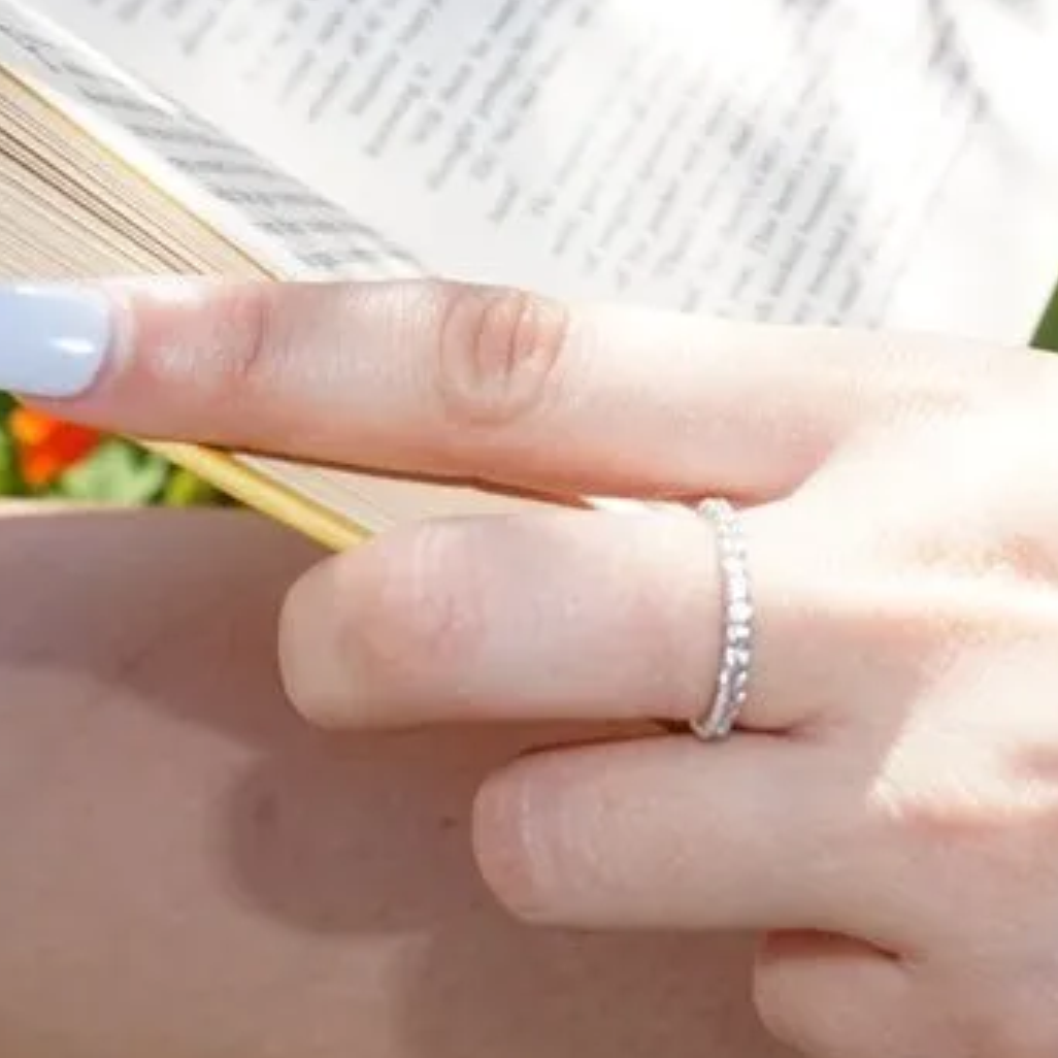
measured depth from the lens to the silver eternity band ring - 24.1 cm
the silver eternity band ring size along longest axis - 1.9 cm
